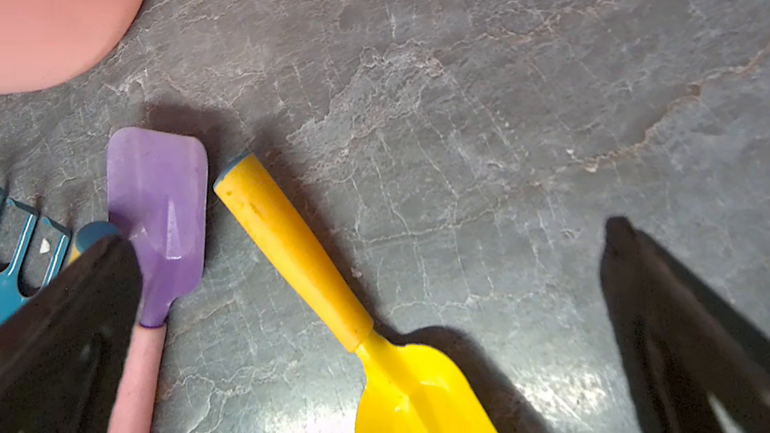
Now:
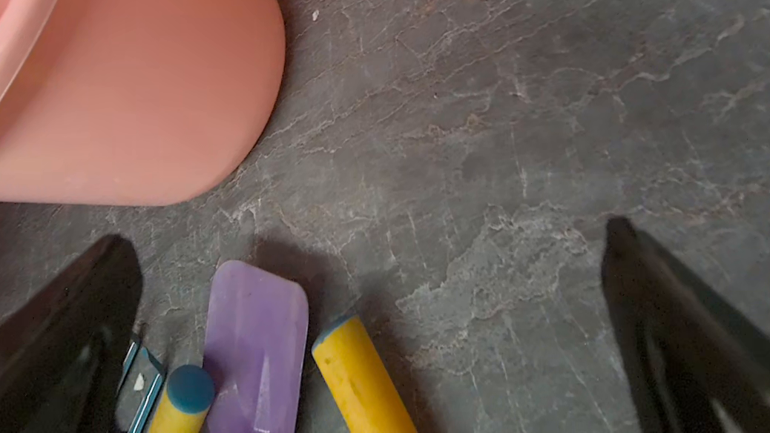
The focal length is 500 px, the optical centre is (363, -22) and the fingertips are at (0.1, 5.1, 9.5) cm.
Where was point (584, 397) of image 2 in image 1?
[438, 179]
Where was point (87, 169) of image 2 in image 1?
out of view
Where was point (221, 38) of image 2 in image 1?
out of view
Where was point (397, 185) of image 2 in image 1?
[281, 41]
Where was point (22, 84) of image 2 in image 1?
out of view
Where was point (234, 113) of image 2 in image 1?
out of view
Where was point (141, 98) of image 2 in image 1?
out of view
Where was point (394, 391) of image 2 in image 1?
[289, 205]
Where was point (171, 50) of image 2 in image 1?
out of view
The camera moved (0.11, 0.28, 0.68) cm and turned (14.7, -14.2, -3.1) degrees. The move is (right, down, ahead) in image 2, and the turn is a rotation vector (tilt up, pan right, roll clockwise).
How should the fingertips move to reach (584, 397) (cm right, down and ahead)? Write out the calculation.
Same point in image 1: (438, 179)
Lens distortion: small, but non-square pixels can throw off triangulation
Depth by eye: about 19.7 cm
Right of the camera: about 8.7 cm
Down from the camera: about 15.4 cm
Offset = (right, down, depth) - fingertips = (8.7, 15.4, 19.7) - (0.1, 5.1, 9.5) = (8.6, 10.3, 10.2) cm
If I closed now, would that point be between the fingertips? no
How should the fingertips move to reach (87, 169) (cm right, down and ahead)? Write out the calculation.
Same point in image 1: out of view, so can't triangulate
Depth by eye: about 24.2 cm
Right of the camera: about -13.4 cm
Down from the camera: about 8.6 cm
Offset = (right, down, depth) - fingertips = (-13.4, 8.6, 24.2) - (0.1, 5.1, 9.5) = (-13.5, 3.5, 14.7) cm
If I closed now, would that point be between the fingertips? no
